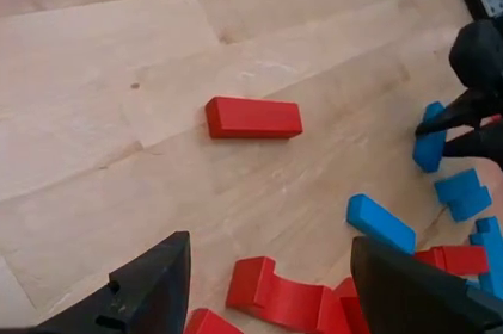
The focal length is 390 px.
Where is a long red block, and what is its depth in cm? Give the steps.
Position in the image: (278, 300)
Edge pixels: (232, 276), (322, 310)
Span in pixels = sqrt((322 - 232)^2 + (310 - 276)^2) = 96 px
True span: about 6.2 cm
Depth = focal length * true span / span in pixels = 390 * 6.2 / 96 = 25.2 cm
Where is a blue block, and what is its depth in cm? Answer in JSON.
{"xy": [369, 216], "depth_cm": 32.3}
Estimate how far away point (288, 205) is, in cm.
29.2
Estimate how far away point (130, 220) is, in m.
0.221
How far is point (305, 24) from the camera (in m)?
0.359
